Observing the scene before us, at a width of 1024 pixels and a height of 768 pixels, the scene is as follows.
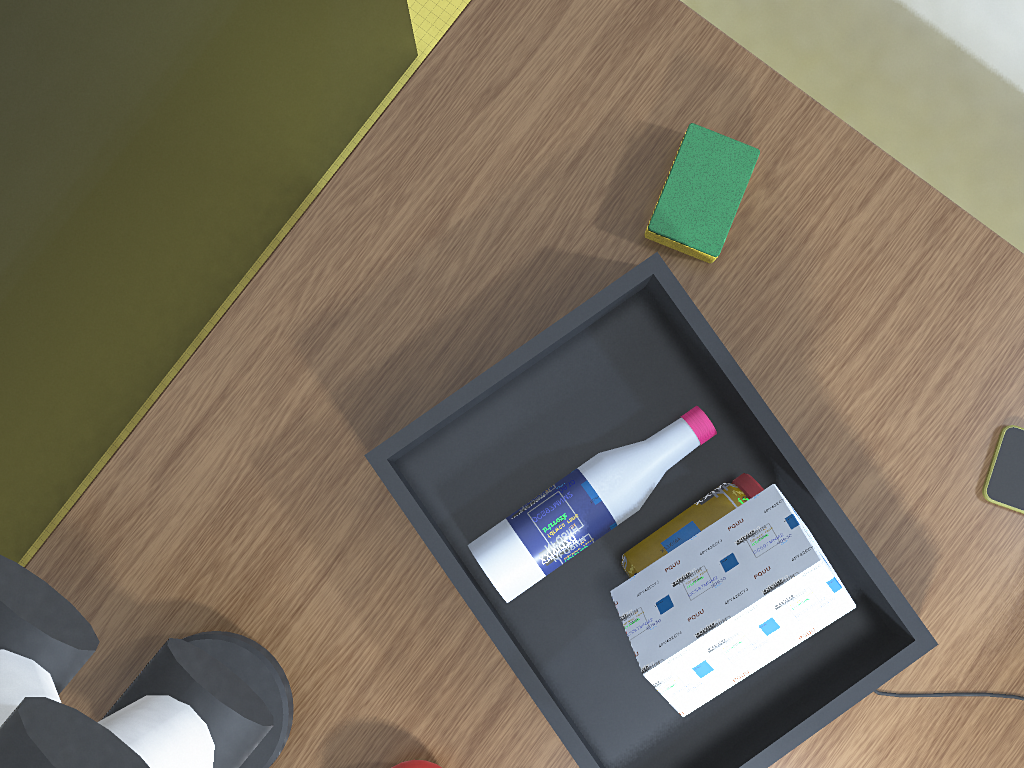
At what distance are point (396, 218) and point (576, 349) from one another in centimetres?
20.1

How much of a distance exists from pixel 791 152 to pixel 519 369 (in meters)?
0.323

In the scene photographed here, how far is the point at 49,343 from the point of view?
161.4 centimetres

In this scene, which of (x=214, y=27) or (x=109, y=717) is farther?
(x=214, y=27)

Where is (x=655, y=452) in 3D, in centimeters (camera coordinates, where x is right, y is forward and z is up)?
(12.2, 118.3, -5.8)

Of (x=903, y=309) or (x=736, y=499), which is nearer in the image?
(x=736, y=499)

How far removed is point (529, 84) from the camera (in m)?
1.261

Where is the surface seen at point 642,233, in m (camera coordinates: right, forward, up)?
(0.117, 1.249, 0.135)

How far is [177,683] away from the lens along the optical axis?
1016 millimetres

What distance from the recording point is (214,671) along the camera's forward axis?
107.4 cm

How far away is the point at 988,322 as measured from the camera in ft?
4.078

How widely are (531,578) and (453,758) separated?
179 mm

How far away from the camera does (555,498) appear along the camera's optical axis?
1.173 meters

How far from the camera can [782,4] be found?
5.115ft

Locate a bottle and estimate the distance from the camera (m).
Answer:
[583,506], 1.165 m

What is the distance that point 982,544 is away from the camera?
4.023ft

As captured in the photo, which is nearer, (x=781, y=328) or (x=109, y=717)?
(x=109, y=717)

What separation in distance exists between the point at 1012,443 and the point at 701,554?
326 mm
